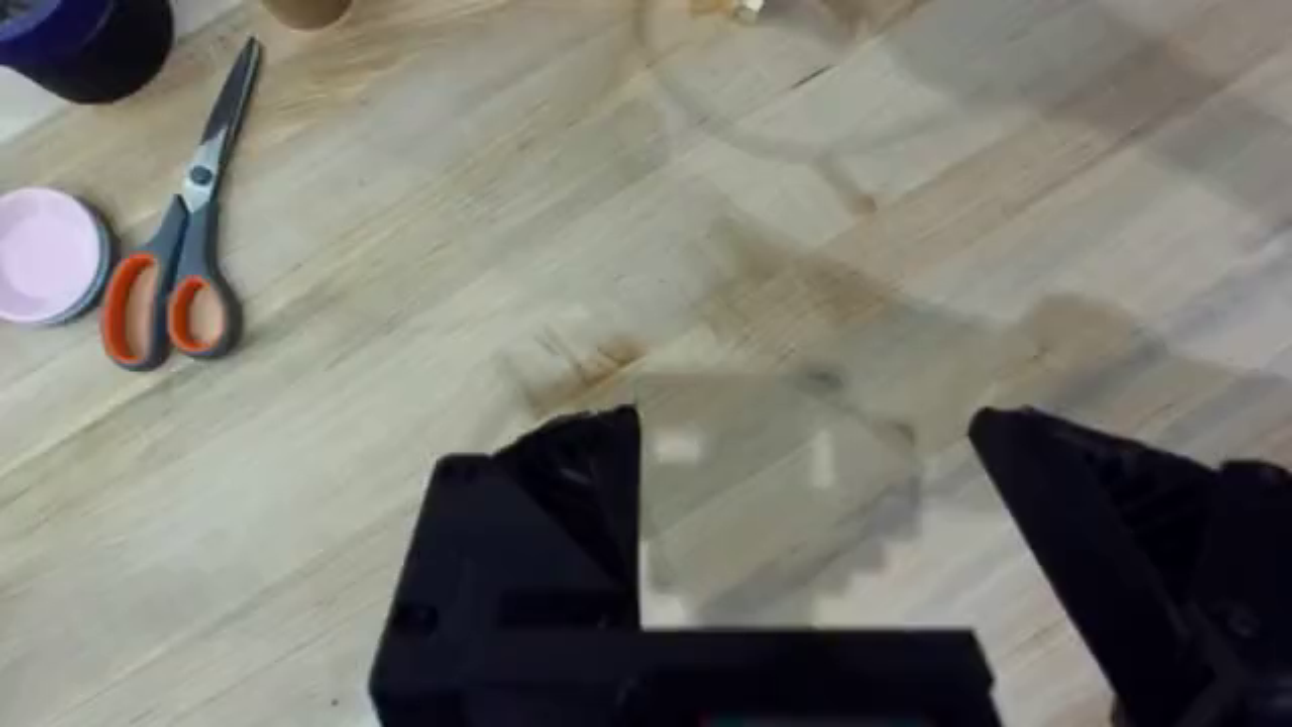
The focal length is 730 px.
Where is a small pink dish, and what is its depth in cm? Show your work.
Position in the image: (45, 251)
Edge pixels: (58, 190), (58, 324)
Size in pixels = 324 − 190 = 134 px
True size ≈ 7.8 cm
Distance from the camera = focal length × true size / size in pixels = 730 × 7.8 / 134 = 42.5 cm
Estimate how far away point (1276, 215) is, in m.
0.427
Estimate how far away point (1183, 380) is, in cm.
41.9
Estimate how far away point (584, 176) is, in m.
0.440
